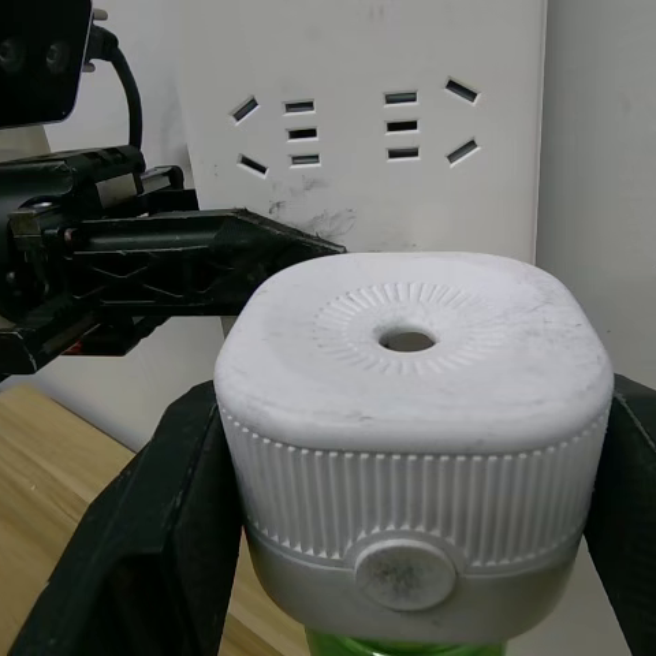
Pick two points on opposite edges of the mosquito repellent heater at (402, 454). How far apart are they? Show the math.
Actual size ≈ 4.9 cm
Edges: (231, 454), (600, 454)
Size in the image = 600 - 231 = 369 px
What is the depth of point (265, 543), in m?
0.075
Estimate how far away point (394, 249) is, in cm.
13.7
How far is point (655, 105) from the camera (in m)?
0.146
